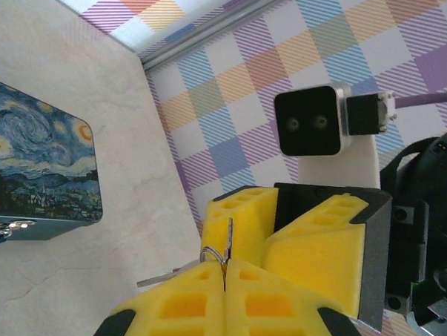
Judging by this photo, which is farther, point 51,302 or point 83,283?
point 83,283

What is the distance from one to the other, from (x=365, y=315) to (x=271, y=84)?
70.1cm

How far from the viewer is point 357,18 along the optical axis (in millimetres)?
694

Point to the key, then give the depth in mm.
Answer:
(230, 236), 130 mm

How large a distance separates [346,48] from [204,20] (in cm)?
36.7

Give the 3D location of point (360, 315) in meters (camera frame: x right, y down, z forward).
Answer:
(0.049, 0.053, 0.104)

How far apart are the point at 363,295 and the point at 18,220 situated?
25.8 cm

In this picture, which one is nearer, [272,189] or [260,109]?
[272,189]

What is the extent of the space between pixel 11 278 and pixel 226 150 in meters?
0.564

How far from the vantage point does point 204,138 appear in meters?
0.799

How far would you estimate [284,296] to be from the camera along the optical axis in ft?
0.230

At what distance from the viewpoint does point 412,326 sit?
0.754ft

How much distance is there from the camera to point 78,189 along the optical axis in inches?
11.95

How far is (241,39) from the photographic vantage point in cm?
77.6

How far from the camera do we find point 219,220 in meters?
0.129

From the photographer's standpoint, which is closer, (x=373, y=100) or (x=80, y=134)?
(x=373, y=100)

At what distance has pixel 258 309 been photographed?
0.241ft

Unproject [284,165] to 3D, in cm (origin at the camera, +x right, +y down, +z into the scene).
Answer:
(15.3, -0.6, 73.6)
